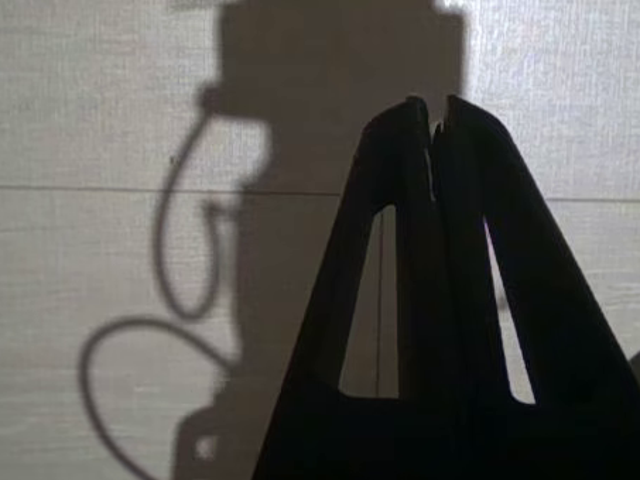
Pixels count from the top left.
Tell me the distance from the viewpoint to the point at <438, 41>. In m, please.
0.490 metres
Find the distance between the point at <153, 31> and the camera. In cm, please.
49.7 centimetres
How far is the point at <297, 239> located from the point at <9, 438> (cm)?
22.0 centimetres
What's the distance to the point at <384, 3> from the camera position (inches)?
19.1 inches
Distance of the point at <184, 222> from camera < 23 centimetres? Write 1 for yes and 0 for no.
0
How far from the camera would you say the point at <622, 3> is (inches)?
18.8 inches
